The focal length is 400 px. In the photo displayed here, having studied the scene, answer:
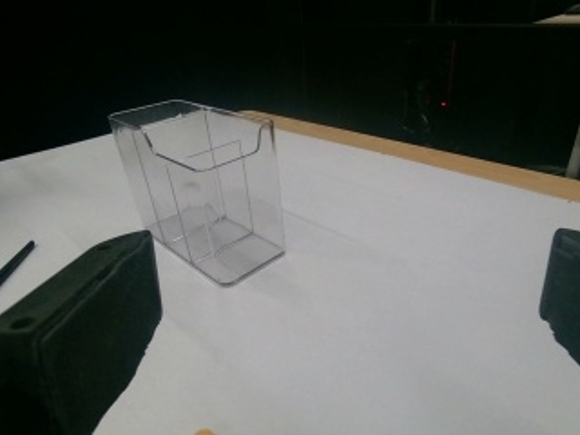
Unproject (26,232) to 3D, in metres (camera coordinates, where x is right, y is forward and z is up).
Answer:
(-0.234, 0.363, -0.014)

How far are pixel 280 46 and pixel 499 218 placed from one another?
1372mm

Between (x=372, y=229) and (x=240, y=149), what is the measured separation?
0.126 m

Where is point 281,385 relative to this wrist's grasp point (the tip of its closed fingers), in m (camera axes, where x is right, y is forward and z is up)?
(-0.019, 0.088, -0.079)

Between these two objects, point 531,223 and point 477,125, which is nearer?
point 531,223

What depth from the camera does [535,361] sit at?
0.648 ft

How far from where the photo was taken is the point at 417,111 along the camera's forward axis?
1871 millimetres

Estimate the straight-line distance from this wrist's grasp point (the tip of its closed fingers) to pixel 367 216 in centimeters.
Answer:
23.8

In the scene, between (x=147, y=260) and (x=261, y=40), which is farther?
(x=261, y=40)

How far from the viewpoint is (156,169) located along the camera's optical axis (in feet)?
0.890

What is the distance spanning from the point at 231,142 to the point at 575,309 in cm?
25.2

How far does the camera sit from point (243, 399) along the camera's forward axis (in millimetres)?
195

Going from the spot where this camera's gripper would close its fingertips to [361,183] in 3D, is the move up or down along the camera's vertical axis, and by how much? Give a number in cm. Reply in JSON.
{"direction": "up", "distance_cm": 4.1}

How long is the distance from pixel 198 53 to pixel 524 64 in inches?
46.22

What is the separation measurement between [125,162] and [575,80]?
160.8cm

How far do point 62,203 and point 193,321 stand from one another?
249 mm

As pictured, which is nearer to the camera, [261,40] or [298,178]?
[298,178]

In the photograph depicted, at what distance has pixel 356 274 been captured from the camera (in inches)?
10.80

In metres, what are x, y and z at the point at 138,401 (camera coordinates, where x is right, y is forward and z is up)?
(-0.075, 0.199, -0.091)

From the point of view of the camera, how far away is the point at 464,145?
1929 mm

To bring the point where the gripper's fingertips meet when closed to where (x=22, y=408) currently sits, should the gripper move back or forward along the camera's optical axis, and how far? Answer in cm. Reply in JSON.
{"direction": "back", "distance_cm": 5.5}

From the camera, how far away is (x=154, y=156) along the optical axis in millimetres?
265

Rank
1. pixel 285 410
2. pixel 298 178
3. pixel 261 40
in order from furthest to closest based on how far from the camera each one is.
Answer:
1. pixel 261 40
2. pixel 298 178
3. pixel 285 410

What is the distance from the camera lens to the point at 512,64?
1485 mm

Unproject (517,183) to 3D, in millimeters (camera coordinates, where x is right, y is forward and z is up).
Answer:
(245, 408, 36)

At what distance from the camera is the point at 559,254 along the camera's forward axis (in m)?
0.076

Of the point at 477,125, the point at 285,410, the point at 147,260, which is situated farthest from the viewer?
the point at 477,125
